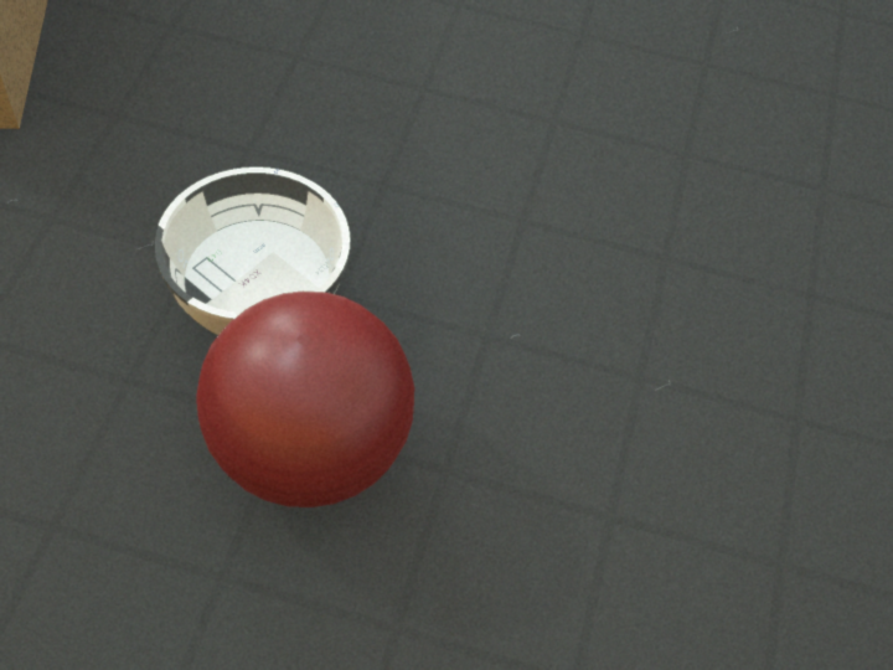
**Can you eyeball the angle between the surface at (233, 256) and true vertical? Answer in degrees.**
90 deg

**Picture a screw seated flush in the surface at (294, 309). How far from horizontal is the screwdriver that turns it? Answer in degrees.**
67 deg

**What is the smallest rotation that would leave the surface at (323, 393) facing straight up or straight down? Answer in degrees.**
30 deg

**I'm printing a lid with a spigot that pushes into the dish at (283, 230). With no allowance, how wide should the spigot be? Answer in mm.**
53 millimetres

